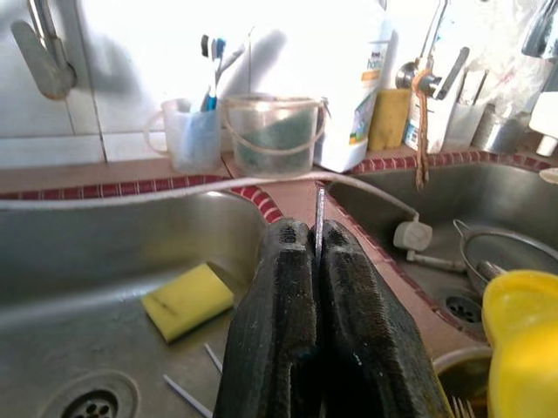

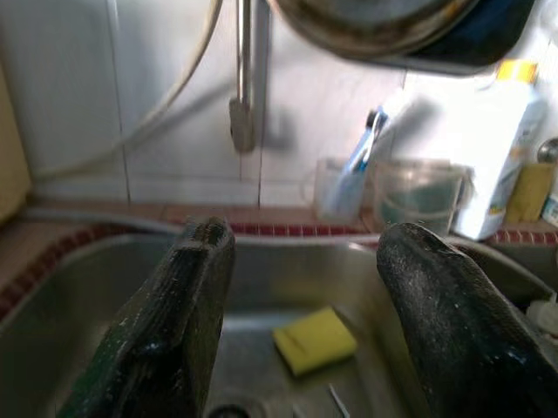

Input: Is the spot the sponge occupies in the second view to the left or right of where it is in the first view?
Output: right
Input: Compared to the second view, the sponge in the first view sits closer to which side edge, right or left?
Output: left
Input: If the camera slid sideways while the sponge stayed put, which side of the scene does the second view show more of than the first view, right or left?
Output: left
